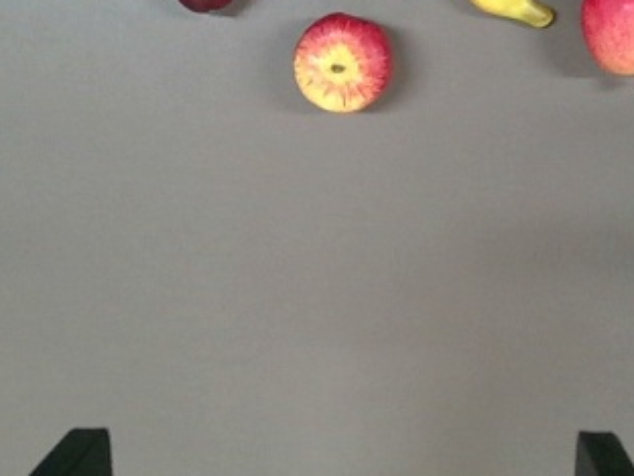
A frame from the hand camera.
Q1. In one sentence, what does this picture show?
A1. It shows a mostly bare grey surface with a few fruits near the top edge and two dark gripper tips at the bottom corners.

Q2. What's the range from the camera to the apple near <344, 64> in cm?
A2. 54.0

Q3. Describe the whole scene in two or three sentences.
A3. Several pieces of fruit lie along the top of a plain grey surface, including a red and yellow apple in full view, and a dark red fruit, a yellow banana-like tip and another reddish fruit cut off by the frame. The rest of the surface is empty. Two dark gripper tips poke in at the bottom corners.

